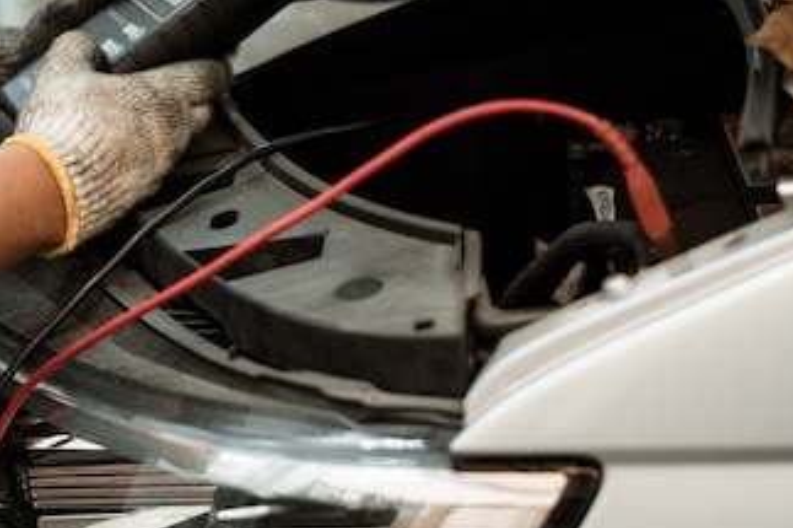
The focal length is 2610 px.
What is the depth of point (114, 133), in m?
1.556
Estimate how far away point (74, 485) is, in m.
1.469
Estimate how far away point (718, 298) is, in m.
1.346
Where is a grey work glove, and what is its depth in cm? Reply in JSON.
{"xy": [111, 128], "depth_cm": 155.8}
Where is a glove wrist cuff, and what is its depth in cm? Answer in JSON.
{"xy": [62, 187], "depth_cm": 152.5}
